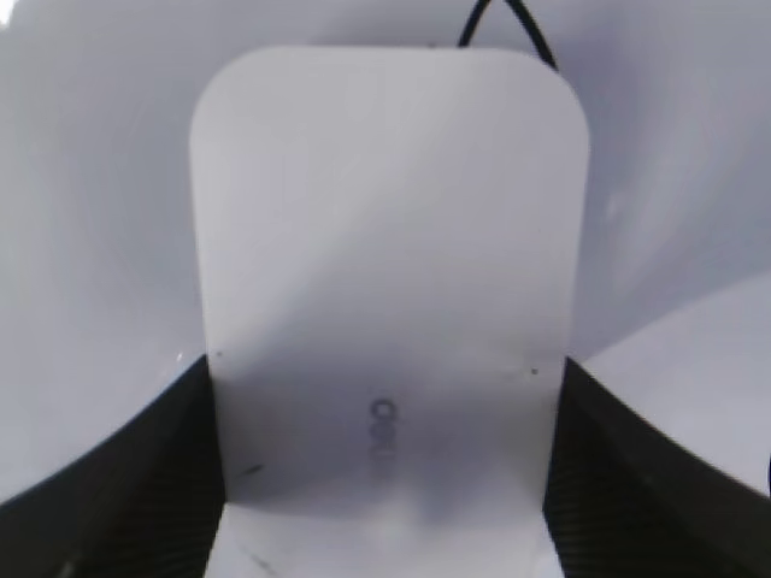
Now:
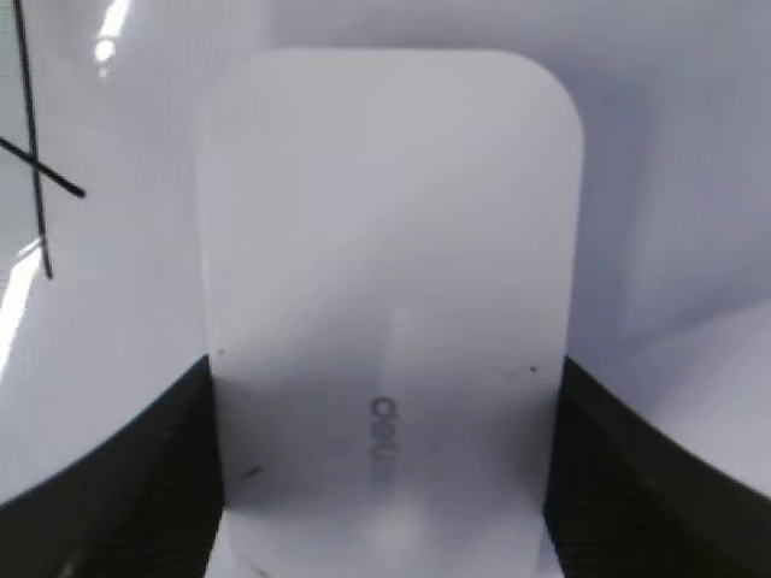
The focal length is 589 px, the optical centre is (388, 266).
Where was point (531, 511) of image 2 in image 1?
moved
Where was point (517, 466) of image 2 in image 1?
moved
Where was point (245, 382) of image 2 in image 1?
moved
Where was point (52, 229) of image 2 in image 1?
out of view
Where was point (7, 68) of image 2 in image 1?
out of view
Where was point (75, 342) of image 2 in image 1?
out of view
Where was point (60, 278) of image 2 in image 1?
out of view
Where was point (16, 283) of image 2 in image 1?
out of view
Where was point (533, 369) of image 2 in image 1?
moved
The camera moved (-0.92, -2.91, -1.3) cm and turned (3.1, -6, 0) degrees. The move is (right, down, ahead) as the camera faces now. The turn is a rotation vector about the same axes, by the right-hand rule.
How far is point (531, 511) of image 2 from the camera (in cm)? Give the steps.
Match in image 1: it moved, so can't triangulate
Depth ≈ 11.3 cm
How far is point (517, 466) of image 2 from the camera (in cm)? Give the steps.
Match in image 1: it moved, so can't triangulate
Depth ≈ 10.9 cm
